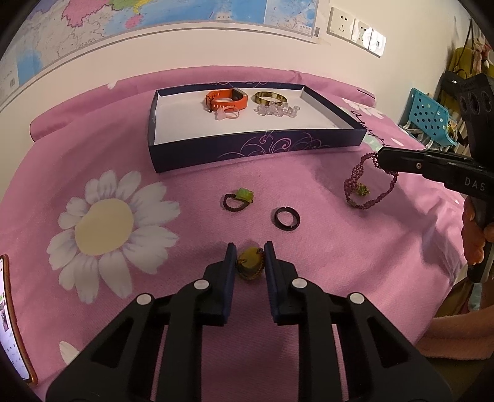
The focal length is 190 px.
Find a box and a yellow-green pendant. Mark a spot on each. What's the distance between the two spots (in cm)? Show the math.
Box: at (256, 147), depth: about 19.4 cm
Yellow-green pendant: at (249, 261), depth: about 11.6 cm
Offset across the image: about 9.4 cm
Depth offset = 19.4 - 11.6 = 7.8 cm
Total distance = sqrt(offset across the image^2 + depth offset^2) = sqrt(9.4^2 + 7.8^2) = 12.2 cm
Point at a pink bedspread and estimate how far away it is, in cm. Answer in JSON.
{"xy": [309, 192], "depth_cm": 17.8}
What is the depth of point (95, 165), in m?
0.166
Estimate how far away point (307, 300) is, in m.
0.066
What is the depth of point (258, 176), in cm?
18.4
